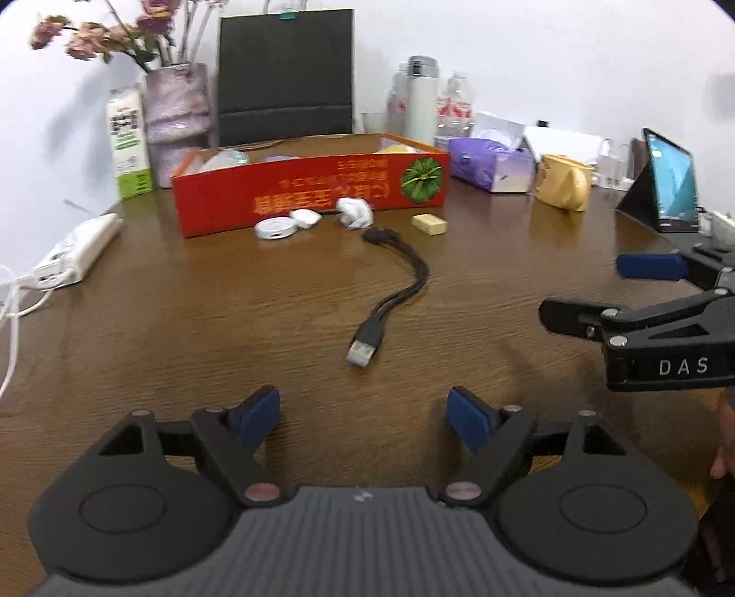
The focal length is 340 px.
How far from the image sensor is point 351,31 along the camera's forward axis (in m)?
0.47

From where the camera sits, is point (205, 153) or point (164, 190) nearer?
point (205, 153)

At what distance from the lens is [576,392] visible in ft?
0.54

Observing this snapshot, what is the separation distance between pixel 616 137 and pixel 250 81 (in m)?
1.14

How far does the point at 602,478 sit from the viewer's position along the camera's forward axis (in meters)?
0.05

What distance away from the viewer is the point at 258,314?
0.23 meters

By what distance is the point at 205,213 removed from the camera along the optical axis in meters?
0.33

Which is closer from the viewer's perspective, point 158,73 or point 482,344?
point 482,344

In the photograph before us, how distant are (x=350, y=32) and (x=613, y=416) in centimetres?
66.4

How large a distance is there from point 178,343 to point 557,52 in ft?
3.55

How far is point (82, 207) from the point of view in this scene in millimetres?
586

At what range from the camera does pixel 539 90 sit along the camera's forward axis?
27.81 inches

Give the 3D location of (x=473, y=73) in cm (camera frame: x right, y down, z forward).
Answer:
(26.4, -56.4, 65.7)

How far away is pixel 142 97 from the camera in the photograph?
17.72 inches

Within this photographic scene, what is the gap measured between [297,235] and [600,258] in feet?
1.10

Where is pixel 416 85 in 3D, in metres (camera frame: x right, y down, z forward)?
(0.098, -0.419, 0.546)

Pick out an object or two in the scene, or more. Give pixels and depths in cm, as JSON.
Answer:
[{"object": "wooden table", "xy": [183, 322], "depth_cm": 21.6}]
